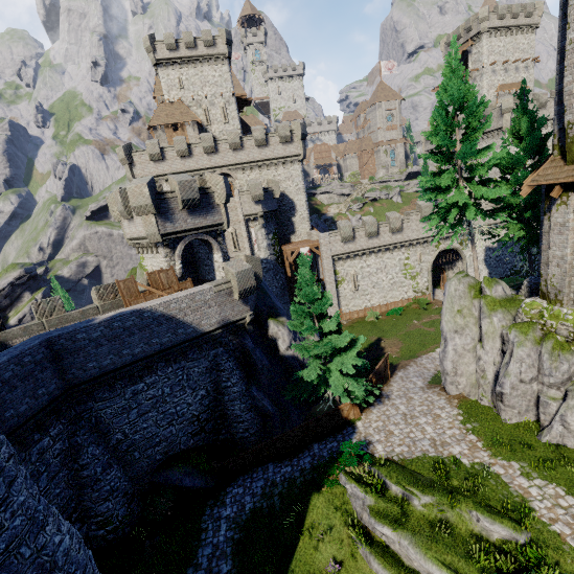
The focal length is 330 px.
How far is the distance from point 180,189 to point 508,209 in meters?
21.5

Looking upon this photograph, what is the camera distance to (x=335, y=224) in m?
67.7

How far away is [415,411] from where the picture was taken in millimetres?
18677

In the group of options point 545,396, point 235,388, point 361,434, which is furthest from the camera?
point 235,388

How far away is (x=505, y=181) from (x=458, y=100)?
737 centimetres

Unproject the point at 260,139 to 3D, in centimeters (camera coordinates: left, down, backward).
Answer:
(302, -1722, -4009)

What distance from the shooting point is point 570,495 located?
11802 mm

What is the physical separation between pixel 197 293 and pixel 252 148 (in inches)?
1064

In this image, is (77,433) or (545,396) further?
(77,433)

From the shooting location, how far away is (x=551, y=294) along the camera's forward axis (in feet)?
51.6

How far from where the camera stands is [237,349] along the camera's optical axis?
72.2 ft

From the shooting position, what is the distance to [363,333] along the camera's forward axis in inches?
1423

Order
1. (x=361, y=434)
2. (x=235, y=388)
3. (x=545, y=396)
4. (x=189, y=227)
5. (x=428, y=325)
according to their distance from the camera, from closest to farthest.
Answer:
(x=545, y=396)
(x=361, y=434)
(x=235, y=388)
(x=189, y=227)
(x=428, y=325)

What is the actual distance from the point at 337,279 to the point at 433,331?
12150mm

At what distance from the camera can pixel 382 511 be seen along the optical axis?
12465 millimetres

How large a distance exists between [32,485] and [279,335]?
1526cm

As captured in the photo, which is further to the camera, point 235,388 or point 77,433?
point 235,388

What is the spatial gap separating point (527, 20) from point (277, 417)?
73.6 m

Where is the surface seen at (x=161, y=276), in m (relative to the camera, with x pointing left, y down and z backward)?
(8.11, -0.65, -21.92)

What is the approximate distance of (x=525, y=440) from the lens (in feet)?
47.7

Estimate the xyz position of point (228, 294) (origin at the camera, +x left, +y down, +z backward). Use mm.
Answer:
(3594, 476, -20733)

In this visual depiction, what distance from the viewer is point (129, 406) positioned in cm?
1786

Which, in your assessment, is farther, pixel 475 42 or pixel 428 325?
pixel 475 42
